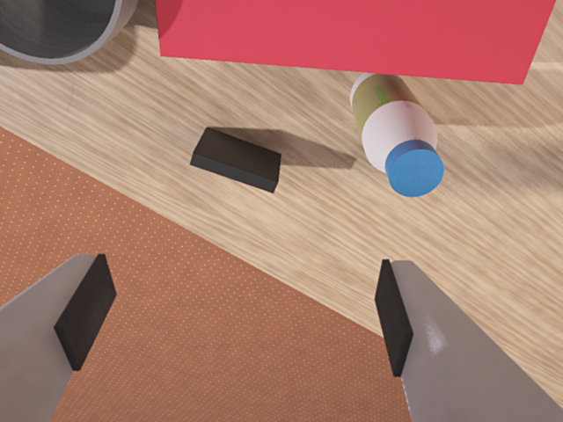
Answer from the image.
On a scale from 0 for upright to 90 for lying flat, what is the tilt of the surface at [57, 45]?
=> about 7 deg
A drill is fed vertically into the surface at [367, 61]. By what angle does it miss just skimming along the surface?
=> about 90 deg
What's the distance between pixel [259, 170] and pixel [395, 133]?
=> about 12.8 cm
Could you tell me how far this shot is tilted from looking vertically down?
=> about 34 deg
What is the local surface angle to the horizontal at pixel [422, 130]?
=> about 70 deg
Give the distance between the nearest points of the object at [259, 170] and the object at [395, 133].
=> about 7.5 cm
